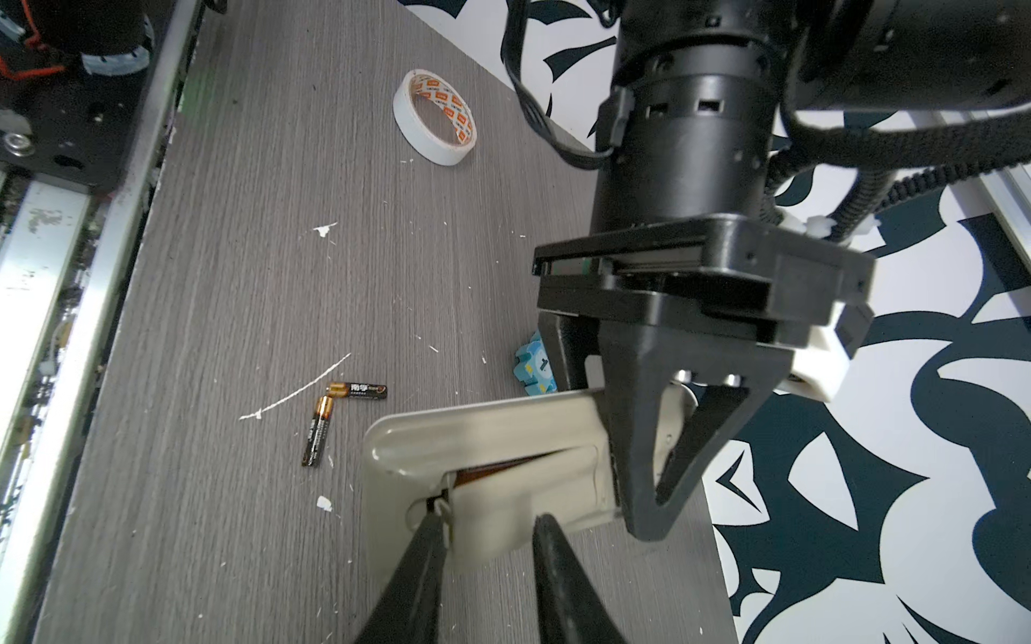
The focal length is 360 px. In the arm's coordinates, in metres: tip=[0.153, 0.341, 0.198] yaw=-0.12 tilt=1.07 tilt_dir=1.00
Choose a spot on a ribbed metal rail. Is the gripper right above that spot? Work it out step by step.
Ribbed metal rail: pixel (91, 312)
Spot straight below the gripper: (450, 529)
Offset right in the picture ≈ -0.126 m
Offset up in the picture ≈ 0.098 m
Picture right, in the arm's axes = (cos(yaw), sin(yaw)) = (cos(-0.12), sin(-0.12)) = (0.993, -0.120)
Picture up, in the arm's axes = (-sin(yaw), cos(yaw)) = (0.120, 0.993)
Move = offset right * picture right + offset up * picture up = -0.126 * (0.993, -0.120) + 0.098 * (0.120, 0.993) = (-0.113, 0.112) m
Target = tip + move = (0.153, 0.341) + (-0.113, 0.112) = (0.040, 0.453) m
Distance to move = sqrt((-0.113)^2 + 0.112^2) = 0.159 m
Lined up (within 0.02 m)? 0.159 >= 0.02, so no
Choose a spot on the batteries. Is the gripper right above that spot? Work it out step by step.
Batteries: pixel (358, 390)
Spot straight below the gripper: (450, 529)
Offset right in the picture ≈ 0.021 m (as if seen from straight overhead; perspective puts the point's pixel left of the landing spot)
Offset up in the picture ≈ 0.080 m
Picture right, in the arm's axes = (cos(yaw), sin(yaw)) = (cos(-0.12), sin(-0.12)) = (0.993, -0.120)
Picture up, in the arm's axes = (-sin(yaw), cos(yaw)) = (0.120, 0.993)
Move = offset right * picture right + offset up * picture up = 0.021 * (0.993, -0.120) + 0.080 * (0.120, 0.993) = (0.030, 0.077) m
Target = tip + move = (0.153, 0.341) + (0.030, 0.077) = (0.183, 0.418) m
Distance to move = sqrt(0.030^2 + 0.077^2) = 0.083 m
Lined up (within 0.02 m)? 0.083 >= 0.02, so no
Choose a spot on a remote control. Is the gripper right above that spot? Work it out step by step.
Remote control: pixel (490, 440)
Spot straight below the gripper: (450, 529)
Offset right in the picture ≈ 0.008 m
Offset up in the picture ≈ 0.024 m
Picture right, in the arm's axes = (cos(yaw), sin(yaw)) = (cos(-0.12), sin(-0.12)) = (0.993, -0.120)
Picture up, in the arm's axes = (-sin(yaw), cos(yaw)) = (0.120, 0.993)
Move = offset right * picture right + offset up * picture up = 0.008 * (0.993, -0.120) + 0.024 * (0.120, 0.993) = (0.011, 0.023) m
Target = tip + move = (0.153, 0.341) + (0.011, 0.023) = (0.164, 0.364) m
Distance to move = sqrt(0.011^2 + 0.023^2) = 0.025 m
Lined up (within 0.02 m)? 0.025 >= 0.02, so no
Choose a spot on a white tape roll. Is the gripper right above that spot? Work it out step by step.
White tape roll: pixel (435, 117)
Spot straight below the gripper: (450, 529)
Offset right in the picture ≈ 0.060 m (as if seen from straight overhead; perspective puts the point's pixel left of the landing spot)
Offset up in the picture ≈ 0.388 m
Picture right, in the arm's axes = (cos(yaw), sin(yaw)) = (cos(-0.12), sin(-0.12)) = (0.993, -0.120)
Picture up, in the arm's axes = (-sin(yaw), cos(yaw)) = (0.120, 0.993)
Move = offset right * picture right + offset up * picture up = 0.060 * (0.993, -0.120) + 0.388 * (0.120, 0.993) = (0.106, 0.378) m
Target = tip + move = (0.153, 0.341) + (0.106, 0.378) = (0.259, 0.719) m
Distance to move = sqrt(0.106^2 + 0.378^2) = 0.393 m
Lined up (within 0.02 m)? 0.393 >= 0.02, so no
